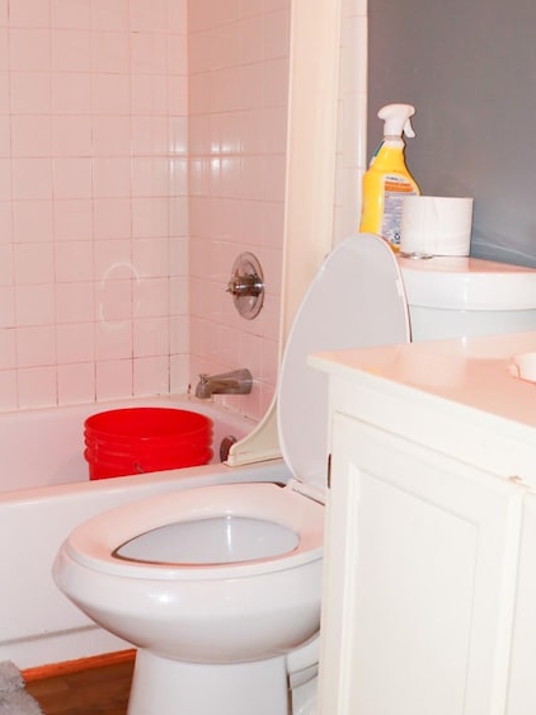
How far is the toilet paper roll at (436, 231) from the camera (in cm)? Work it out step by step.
Endpoints: (400, 227), (472, 227)
True size ≈ 11.6 cm
Size in pixels = 472 - 400 = 72 px
Focal length ≈ 1020 px
Distance = focal length * true size / size in pixels = 1020 * 11.6 / 72 = 164.3 cm
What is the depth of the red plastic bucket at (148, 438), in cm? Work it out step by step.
Endpoints: (84, 447), (213, 430)
True size ≈ 30.9 cm
Size in pixels = sqrt((213 - 84)^2 + (447 - 430)^2) = 130 px
Distance = focal length * true size / size in pixels = 1020 * 30.9 / 130 = 242.4 cm
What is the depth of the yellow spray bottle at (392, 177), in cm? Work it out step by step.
Endpoints: (411, 105), (379, 237)
True size ≈ 24.1 cm
Size in pixels = sqrt((411 - 379)^2 + (237 - 105)^2) = 136 px
Distance = focal length * true size / size in pixels = 1020 * 24.1 / 136 = 180.8 cm
